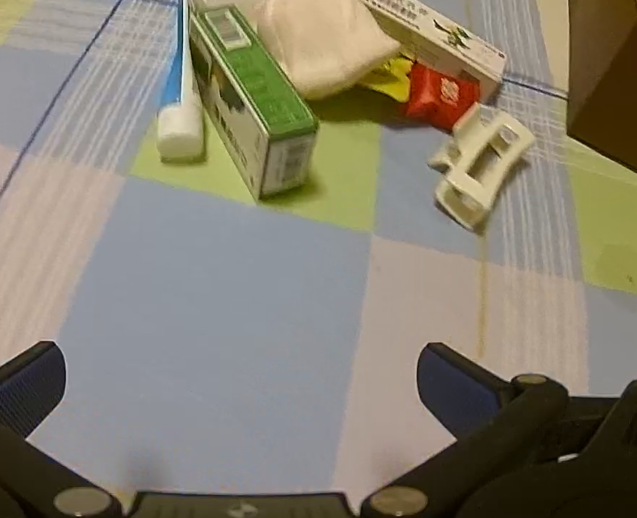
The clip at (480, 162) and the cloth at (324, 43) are 0.122 metres apart.
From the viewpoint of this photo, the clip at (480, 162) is 0.324 metres away.
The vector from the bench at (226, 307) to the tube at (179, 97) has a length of 0.127 metres.
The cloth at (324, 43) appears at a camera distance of 0.319 metres.
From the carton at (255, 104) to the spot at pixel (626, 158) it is 0.301 metres.
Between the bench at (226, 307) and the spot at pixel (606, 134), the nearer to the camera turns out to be the bench at (226, 307).
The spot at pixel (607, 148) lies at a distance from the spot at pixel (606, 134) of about 0.015 metres.
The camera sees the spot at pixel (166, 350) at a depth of 0.262 metres.
